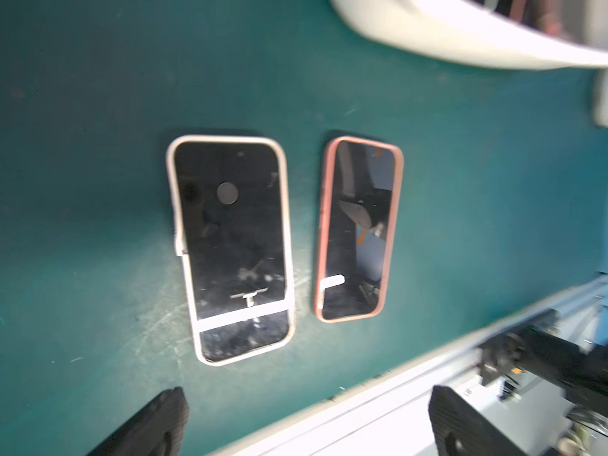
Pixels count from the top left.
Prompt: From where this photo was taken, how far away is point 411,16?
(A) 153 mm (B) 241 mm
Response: A

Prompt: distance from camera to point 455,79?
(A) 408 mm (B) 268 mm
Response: B

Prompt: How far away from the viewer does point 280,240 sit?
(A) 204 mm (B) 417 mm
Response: A

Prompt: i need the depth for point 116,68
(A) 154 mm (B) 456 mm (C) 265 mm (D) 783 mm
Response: A

